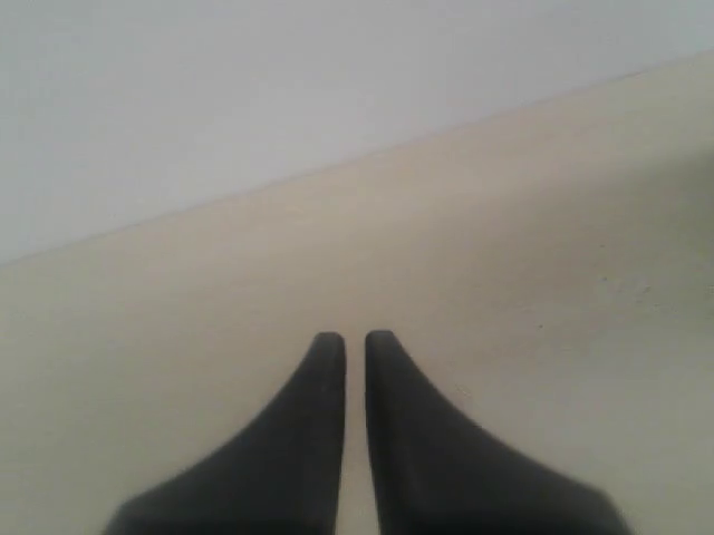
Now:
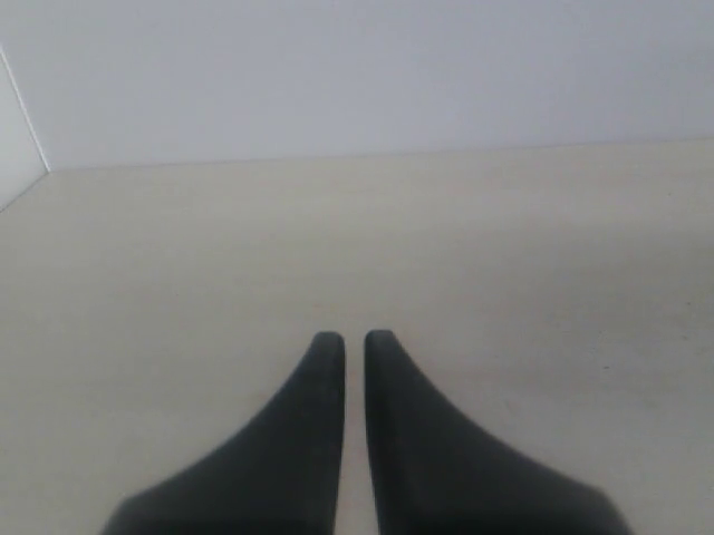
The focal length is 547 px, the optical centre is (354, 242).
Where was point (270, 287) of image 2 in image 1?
[212, 333]
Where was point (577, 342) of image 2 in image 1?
[511, 308]
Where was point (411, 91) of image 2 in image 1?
[309, 107]
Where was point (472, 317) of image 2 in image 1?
[411, 310]
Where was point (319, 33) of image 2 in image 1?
[204, 73]
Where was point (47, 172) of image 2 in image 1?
out of view
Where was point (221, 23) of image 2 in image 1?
[103, 85]
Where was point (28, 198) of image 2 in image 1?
out of view
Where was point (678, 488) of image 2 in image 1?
[628, 422]
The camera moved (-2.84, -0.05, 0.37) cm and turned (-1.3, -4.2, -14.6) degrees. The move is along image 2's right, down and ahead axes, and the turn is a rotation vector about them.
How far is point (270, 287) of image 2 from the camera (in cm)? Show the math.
Same point in image 1: (212, 333)
Lens distortion: small
Without the rotation = (212, 333) rotated by (1.3, 4.2, 14.6) degrees = (238, 286)
Shift in x = 238 - 270 = -32 px
Pixels from centre = 238 - 354 = -116 px
Depth = (focal length · move right - pixels from centre · move ahead) / shift = (547 · (-2.84) - (-116) · 0.37) / (-32) = (-1553.48 - (-42.92)) / (-32) = -1510.56 / (-32) = 47.2 cm
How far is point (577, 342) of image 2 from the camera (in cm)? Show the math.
Same point in image 1: (511, 308)
Lens distortion: small
Without the rotation = (511, 308) rotated by (1.3, 4.2, 14.6) degrees = (534, 340)
Shift in x = 534 - 577 = -43 px
Pixels from centre = 534 - 354 = 180 px
Depth = (focal length · move right - pixels from centre · move ahead) / shift = (547 · (-2.84) - 180 · 0.37) / (-43) = (-1553.48 - 66.6) / (-43) = -1620.08 / (-43) = 37.7 cm
